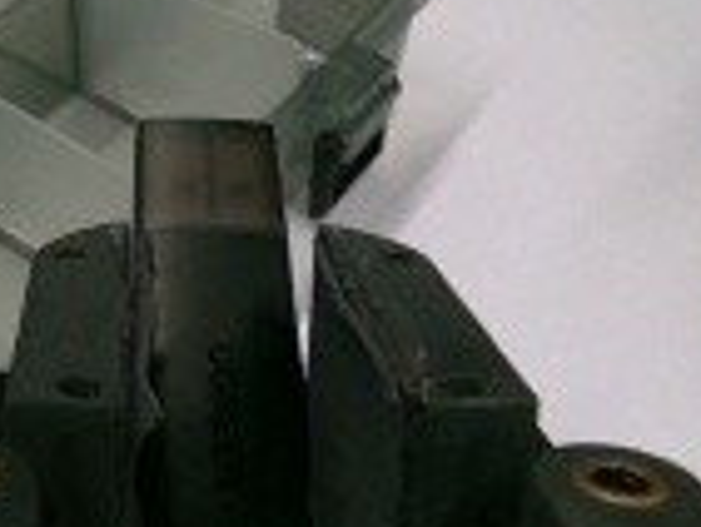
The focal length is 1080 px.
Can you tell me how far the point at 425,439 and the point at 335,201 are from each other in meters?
0.176

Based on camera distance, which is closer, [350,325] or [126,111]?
[350,325]

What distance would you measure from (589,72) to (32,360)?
0.794 ft

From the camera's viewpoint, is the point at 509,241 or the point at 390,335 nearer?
the point at 390,335

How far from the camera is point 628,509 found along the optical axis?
0.073 metres

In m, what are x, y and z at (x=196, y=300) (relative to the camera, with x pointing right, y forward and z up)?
(-0.015, 0.105, -0.004)

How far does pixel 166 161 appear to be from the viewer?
0.394 ft

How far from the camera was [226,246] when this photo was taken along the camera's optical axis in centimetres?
11.1

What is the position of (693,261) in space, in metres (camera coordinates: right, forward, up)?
(0.075, 0.260, 0.000)

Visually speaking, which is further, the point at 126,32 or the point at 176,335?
the point at 126,32

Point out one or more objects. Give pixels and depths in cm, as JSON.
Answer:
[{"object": "small dark rectangular block", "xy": [226, 415], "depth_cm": 9.7}]

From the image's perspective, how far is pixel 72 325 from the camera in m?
0.086

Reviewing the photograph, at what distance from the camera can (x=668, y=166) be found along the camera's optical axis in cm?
28.0

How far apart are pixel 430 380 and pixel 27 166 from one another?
149 mm

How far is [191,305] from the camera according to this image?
0.342 ft

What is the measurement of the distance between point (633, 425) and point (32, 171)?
131 mm

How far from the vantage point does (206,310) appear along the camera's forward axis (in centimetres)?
10.4

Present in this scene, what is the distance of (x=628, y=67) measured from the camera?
303 millimetres
